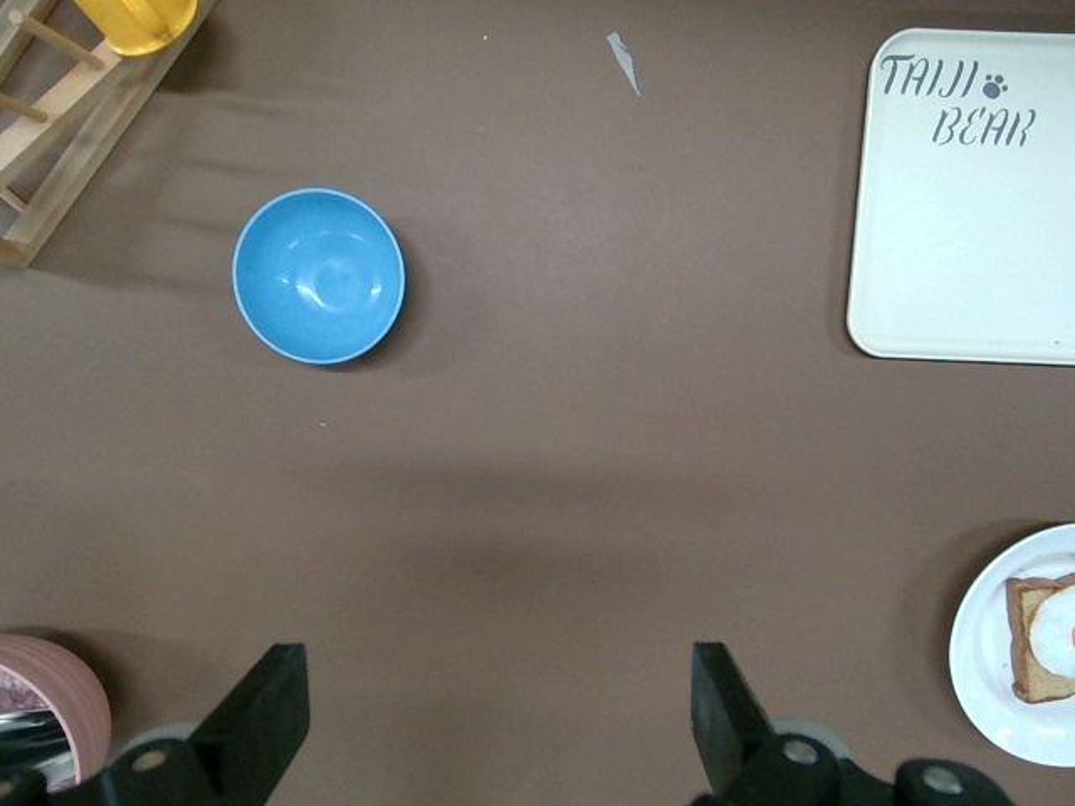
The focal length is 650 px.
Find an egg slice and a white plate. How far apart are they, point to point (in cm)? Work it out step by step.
Egg slice: at (1047, 628), depth: about 55.8 cm
White plate: at (1032, 731), depth: about 57.7 cm
Offset in the image plane: about 9.7 cm
Depth offset = 57.7 - 55.8 = 1.9 cm
Total distance = sqrt(offset in the image plane^2 + depth offset^2) = sqrt(9.7^2 + 1.9^2) = 9.9 cm
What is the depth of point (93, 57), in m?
0.479
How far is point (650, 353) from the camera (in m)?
0.560
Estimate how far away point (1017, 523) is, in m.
0.576
